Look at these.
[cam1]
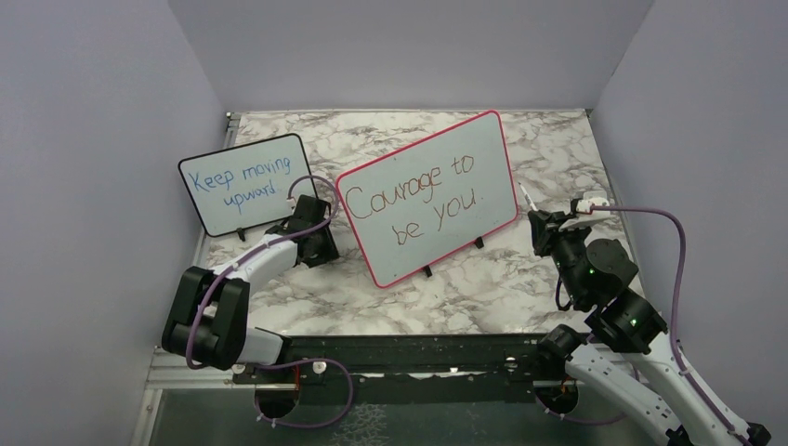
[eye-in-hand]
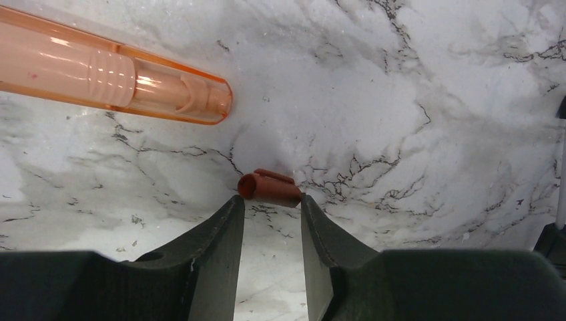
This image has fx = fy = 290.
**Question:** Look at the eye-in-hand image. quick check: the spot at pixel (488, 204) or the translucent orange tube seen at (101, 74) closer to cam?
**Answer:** The translucent orange tube seen at (101, 74)

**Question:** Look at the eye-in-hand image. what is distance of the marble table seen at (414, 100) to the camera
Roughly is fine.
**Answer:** About 15 cm

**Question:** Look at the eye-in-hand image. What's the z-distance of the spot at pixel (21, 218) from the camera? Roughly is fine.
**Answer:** About 13 cm

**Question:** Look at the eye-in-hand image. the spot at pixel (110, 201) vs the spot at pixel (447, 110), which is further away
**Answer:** The spot at pixel (447, 110)

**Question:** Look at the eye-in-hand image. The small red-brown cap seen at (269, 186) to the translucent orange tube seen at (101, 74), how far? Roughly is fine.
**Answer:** About 8 cm

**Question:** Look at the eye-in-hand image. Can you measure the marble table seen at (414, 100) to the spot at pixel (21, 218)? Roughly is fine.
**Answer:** About 20 cm

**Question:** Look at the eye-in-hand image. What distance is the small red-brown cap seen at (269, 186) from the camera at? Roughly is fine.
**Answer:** About 14 cm

